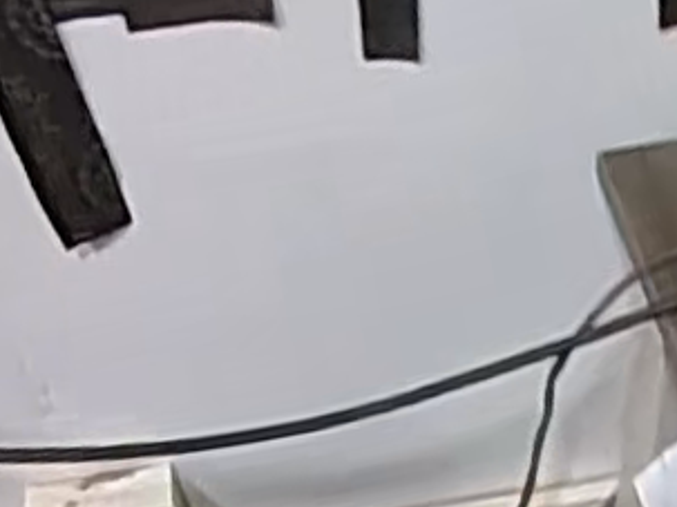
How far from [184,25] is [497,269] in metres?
0.197

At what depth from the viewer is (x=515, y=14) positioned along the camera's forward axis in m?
0.653

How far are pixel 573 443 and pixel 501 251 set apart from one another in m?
0.240

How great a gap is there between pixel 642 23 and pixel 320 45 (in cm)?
15.1

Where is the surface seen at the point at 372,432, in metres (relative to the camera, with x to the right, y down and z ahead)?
(0.021, 0.109, 0.885)

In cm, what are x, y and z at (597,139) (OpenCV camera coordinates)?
(12.5, -5.5, 68.7)

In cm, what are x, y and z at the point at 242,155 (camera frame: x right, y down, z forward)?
(-4.6, -4.7, 69.0)

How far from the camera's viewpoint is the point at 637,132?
690 millimetres

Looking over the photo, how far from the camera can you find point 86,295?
0.743m

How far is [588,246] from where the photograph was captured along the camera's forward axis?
0.707 metres

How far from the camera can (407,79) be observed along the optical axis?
0.669 meters

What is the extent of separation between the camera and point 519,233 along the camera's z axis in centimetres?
70.5

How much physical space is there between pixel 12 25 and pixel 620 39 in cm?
27.4

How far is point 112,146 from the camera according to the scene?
0.686 metres

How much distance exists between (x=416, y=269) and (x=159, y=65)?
16.6 centimetres

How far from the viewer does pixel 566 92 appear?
67.5cm

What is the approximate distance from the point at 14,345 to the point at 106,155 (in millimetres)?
132

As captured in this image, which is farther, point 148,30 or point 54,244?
point 54,244

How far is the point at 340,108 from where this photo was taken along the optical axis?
67.8 centimetres
